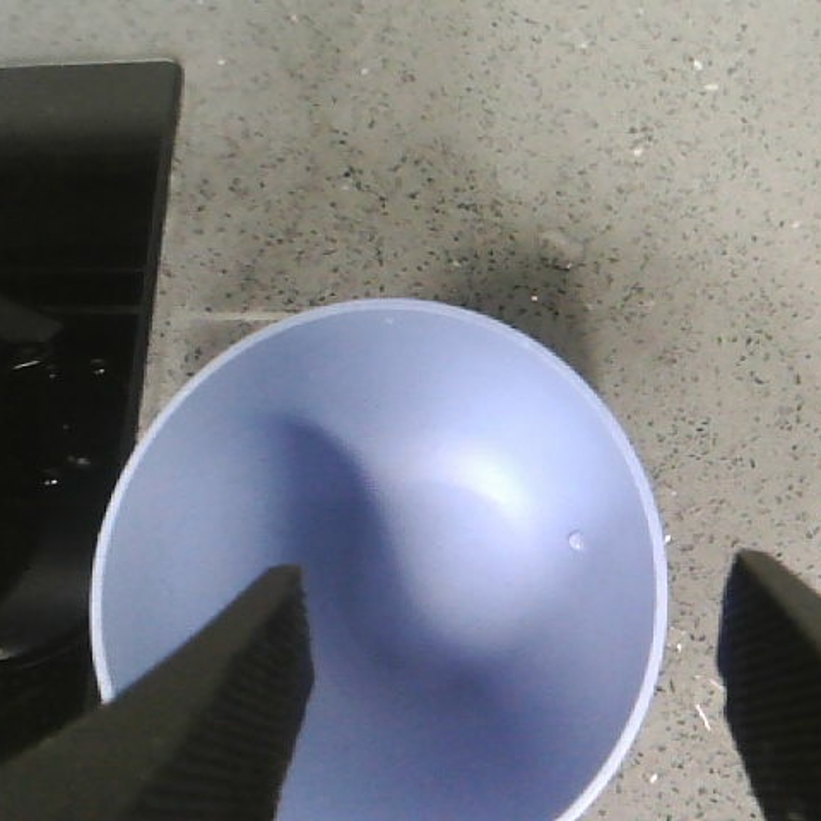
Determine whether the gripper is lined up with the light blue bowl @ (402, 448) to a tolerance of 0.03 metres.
No.

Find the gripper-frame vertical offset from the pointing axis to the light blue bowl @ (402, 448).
Down: 0.044 metres.

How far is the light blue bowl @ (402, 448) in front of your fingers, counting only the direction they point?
0.156 metres.

